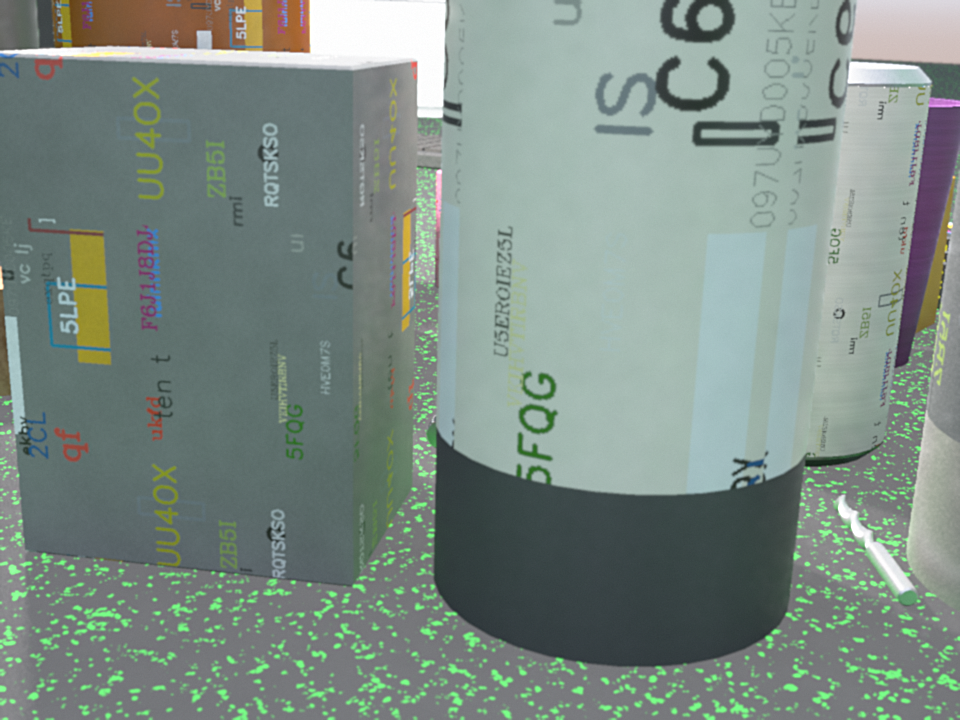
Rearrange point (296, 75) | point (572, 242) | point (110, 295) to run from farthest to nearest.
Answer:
point (110, 295) → point (296, 75) → point (572, 242)

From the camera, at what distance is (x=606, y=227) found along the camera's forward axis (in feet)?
0.752

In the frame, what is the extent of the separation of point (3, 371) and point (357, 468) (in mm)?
193

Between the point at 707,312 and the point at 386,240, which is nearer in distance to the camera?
the point at 707,312

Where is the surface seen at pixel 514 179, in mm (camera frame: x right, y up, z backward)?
(7, 36, -236)

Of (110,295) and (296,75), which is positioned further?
(110,295)

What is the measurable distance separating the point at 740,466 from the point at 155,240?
0.139 m

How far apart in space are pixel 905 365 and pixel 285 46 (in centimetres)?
28.8

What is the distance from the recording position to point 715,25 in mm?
218

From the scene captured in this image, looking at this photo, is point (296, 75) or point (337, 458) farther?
point (337, 458)

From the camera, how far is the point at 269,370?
27.4cm

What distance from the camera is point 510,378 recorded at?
24.7 cm

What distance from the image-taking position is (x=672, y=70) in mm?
220

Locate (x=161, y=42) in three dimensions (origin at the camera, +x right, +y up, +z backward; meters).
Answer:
(-0.088, 0.087, -0.326)

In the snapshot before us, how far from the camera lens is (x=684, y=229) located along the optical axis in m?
0.228

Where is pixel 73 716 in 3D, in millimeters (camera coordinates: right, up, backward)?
(-79, -69, -231)

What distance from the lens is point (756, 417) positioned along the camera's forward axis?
9.69 inches

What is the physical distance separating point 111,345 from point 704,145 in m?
0.145

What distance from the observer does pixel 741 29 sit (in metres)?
0.219

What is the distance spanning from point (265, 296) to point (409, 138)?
6.6cm

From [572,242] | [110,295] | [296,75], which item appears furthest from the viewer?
[110,295]

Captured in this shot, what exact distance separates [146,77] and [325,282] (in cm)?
5.9

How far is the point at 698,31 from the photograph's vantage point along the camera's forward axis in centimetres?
21.8
